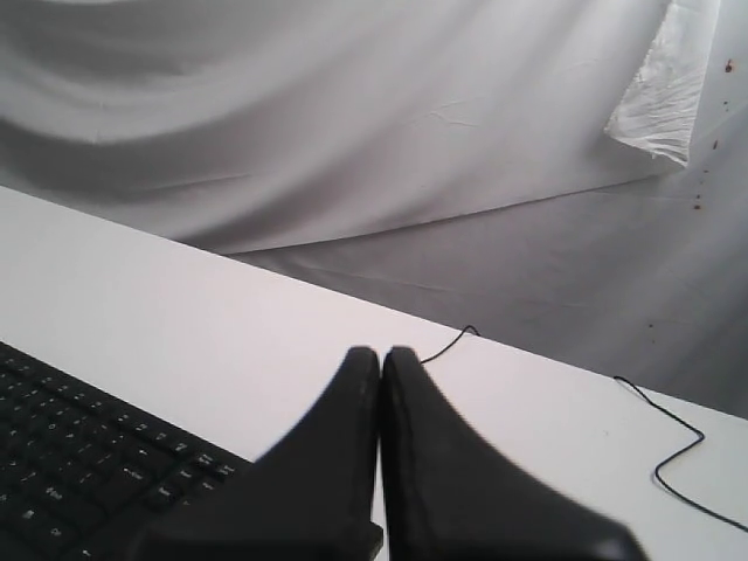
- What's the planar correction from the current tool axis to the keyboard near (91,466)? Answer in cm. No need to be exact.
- 19 centimetres to the left / 19 centimetres down.
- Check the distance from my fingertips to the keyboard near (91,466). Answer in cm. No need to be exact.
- 34 centimetres.
